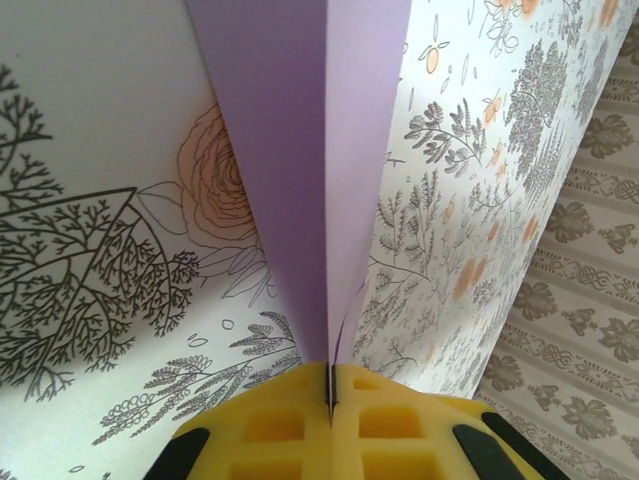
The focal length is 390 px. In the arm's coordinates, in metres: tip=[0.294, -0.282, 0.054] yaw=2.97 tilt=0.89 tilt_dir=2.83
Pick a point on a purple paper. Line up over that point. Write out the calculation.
Purple paper: at (305, 70)
Spot straight below the gripper: (226, 314)
Offset right in the picture ~ 0.030 m
Offset up in the picture ~ 0.063 m
Picture right, in the arm's axes = (cos(yaw), sin(yaw)) = (cos(2.97), sin(2.97)) = (-0.985, 0.171)
Picture up, in the arm's axes = (-sin(yaw), cos(yaw)) = (-0.171, -0.985)
Move = offset right * picture right + offset up * picture up = 0.030 * (-0.985, 0.171) + 0.063 * (-0.171, -0.985) = (-0.040, -0.057) m
Target = tip + move = (0.294, -0.282) + (-0.040, -0.057) = (0.254, -0.339) m
Length of the move = sqrt((-0.040)**2 + (-0.057)**2) = 0.070 m
Lined up already (within 0.02 m)? 0.070 >= 0.02, so no
